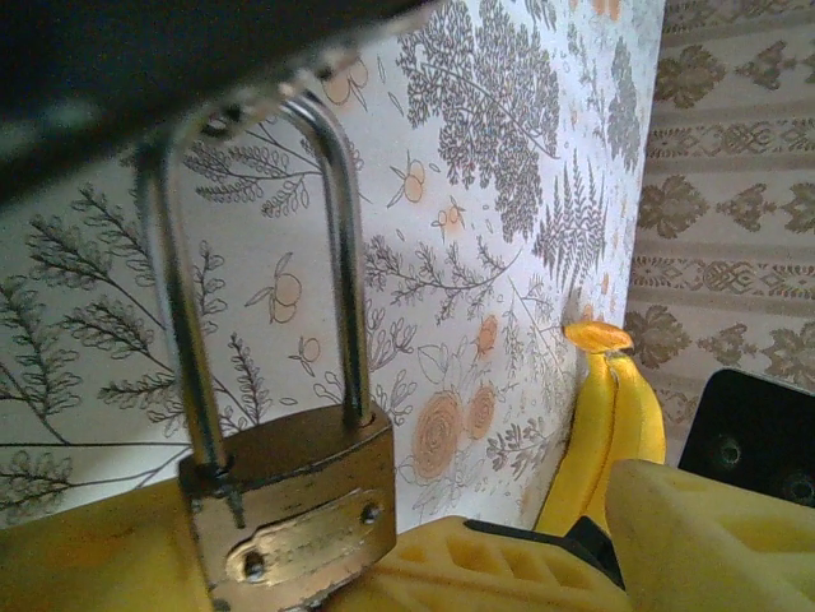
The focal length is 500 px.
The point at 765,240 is 0.11 m above the table.
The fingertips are 0.06 m off the table.
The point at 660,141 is 0.00 m above the table.
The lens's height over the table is 0.10 m.
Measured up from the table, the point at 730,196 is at 0.08 m.
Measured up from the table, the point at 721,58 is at 0.05 m.
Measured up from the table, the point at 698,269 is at 0.06 m.
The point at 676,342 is 0.04 m above the table.
